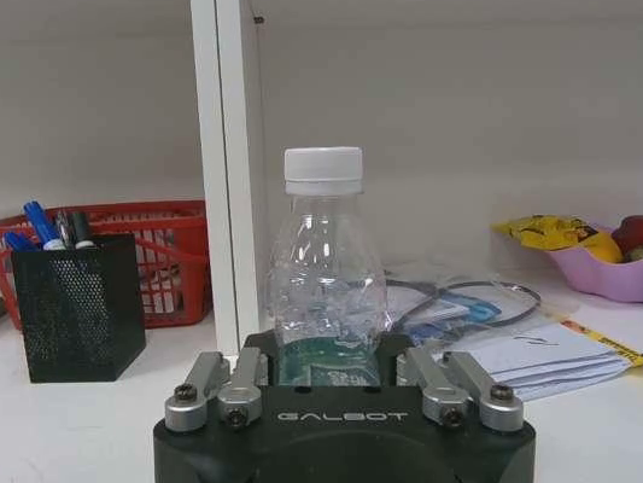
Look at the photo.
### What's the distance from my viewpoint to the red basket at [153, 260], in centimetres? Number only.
44.8

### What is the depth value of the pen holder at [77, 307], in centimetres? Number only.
35.9

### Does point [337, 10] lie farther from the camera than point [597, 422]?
Yes

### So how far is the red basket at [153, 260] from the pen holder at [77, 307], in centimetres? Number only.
9.9

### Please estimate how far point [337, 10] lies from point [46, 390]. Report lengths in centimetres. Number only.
45.2

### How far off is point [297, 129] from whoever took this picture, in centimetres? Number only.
60.1

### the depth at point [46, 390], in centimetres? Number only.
35.5

